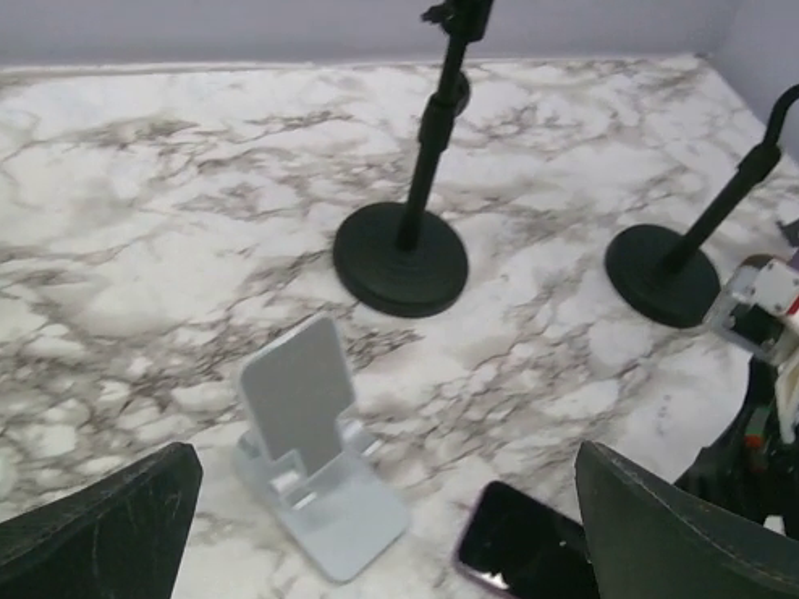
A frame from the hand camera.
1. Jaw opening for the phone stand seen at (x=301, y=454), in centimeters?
8.7 cm
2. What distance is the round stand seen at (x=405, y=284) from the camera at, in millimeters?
492 mm
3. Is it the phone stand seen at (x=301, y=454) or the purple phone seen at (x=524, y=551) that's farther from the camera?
the purple phone
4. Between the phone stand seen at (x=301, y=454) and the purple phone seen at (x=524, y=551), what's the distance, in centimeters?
16.2 cm
